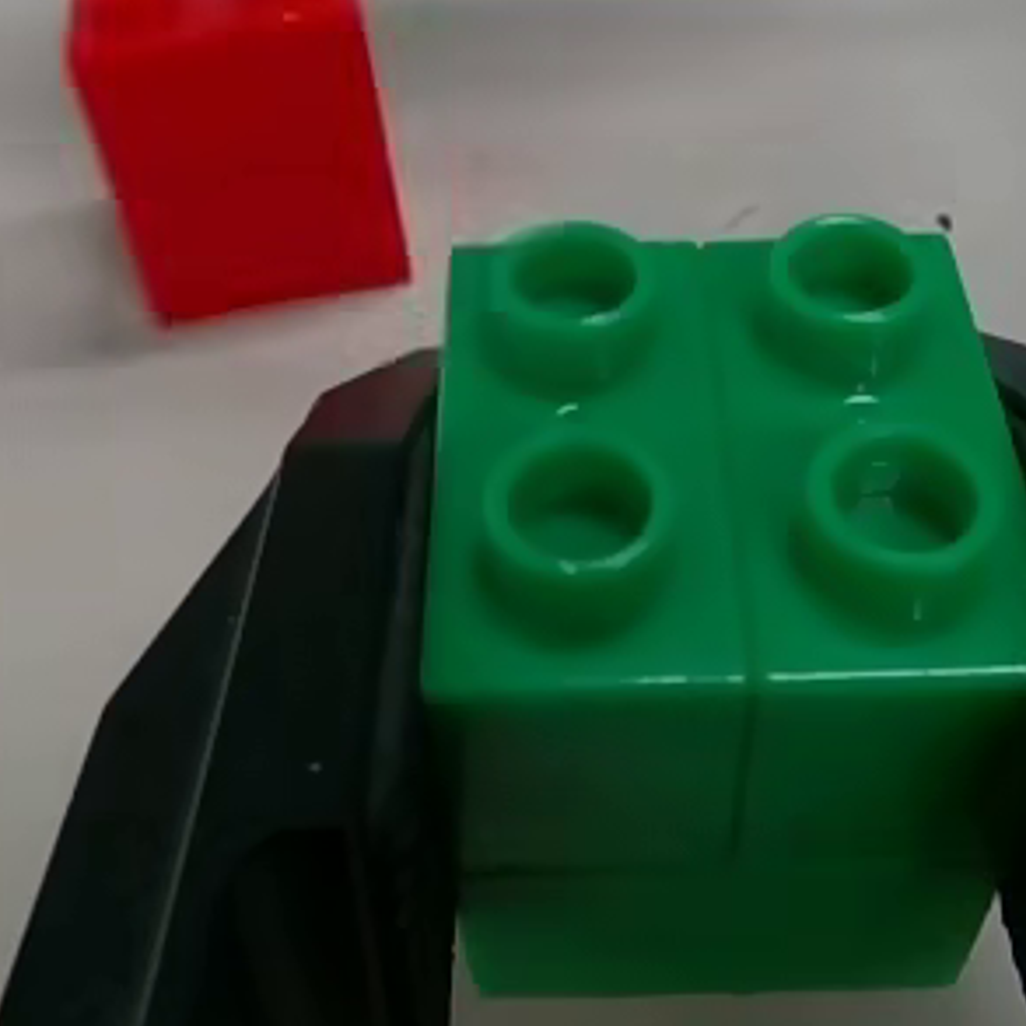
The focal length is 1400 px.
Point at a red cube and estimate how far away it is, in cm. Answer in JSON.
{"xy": [218, 47], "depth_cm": 14.0}
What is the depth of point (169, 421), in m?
0.148
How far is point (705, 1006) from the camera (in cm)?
7.8
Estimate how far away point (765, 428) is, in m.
0.075
